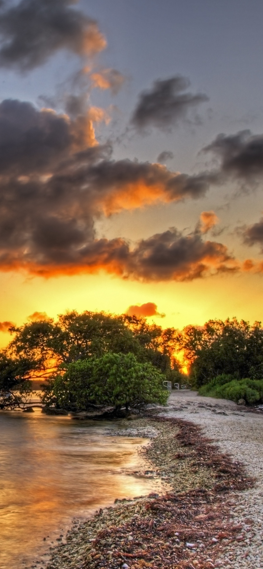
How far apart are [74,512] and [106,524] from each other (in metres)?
1.33

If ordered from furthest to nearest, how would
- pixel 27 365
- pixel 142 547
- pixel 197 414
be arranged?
1. pixel 27 365
2. pixel 197 414
3. pixel 142 547

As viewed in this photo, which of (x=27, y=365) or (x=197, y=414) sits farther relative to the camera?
(x=27, y=365)

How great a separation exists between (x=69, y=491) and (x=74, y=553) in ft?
12.6

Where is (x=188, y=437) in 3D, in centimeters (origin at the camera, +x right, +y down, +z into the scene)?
(222, 608, 1616)

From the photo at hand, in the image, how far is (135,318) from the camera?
6329 centimetres

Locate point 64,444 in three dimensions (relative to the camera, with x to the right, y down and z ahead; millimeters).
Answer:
(-2802, 6732, 17040)

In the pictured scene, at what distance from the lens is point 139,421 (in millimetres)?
25194

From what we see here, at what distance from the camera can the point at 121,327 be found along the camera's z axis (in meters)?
40.9

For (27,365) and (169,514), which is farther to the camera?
(27,365)

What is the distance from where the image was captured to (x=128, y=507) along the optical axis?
7528 mm

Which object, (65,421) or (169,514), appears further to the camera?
(65,421)

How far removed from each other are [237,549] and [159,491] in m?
3.88

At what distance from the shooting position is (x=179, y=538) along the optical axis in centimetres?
575

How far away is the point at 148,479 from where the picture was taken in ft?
32.8

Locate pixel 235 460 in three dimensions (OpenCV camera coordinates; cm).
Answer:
(278, 474, 1099)

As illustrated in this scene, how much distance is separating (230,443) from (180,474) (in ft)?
14.3

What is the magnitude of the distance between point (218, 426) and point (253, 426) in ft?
6.39

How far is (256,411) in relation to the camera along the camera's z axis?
28.3 meters

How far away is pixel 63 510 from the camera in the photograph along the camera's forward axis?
317 inches

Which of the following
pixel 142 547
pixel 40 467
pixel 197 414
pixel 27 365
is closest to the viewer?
pixel 142 547

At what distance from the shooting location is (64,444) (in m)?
17.0

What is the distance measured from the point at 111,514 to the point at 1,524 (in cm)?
203
